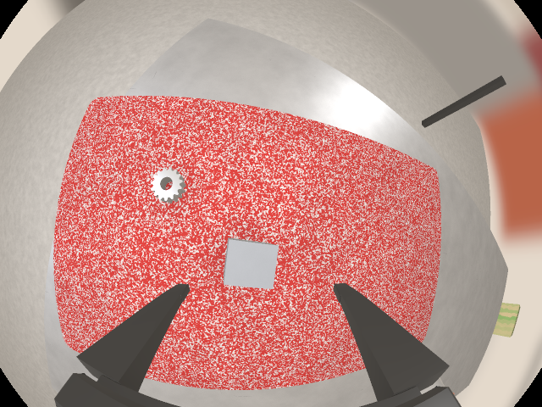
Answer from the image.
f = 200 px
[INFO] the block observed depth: 0.157 m
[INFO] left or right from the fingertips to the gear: Left
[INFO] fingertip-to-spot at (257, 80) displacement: Left 0.012 m, up 0.203 m, forward 0.155 m
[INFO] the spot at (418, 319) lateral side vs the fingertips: Right
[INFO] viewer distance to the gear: 0.181 m
